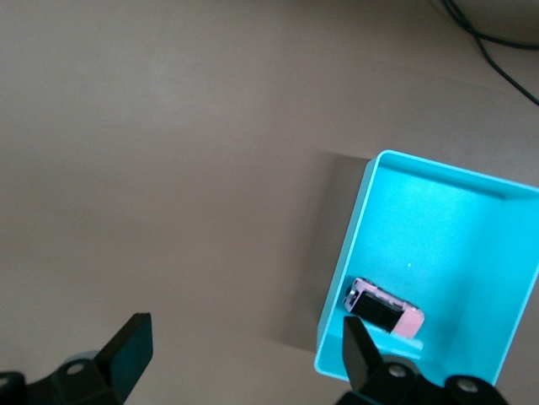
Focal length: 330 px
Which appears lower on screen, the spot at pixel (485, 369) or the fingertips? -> the spot at pixel (485, 369)
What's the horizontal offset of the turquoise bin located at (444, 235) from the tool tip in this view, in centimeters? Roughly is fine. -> right 29
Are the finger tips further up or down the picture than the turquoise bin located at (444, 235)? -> down
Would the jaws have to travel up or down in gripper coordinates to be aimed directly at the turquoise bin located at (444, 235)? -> down
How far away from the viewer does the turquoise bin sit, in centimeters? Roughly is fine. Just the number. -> 51
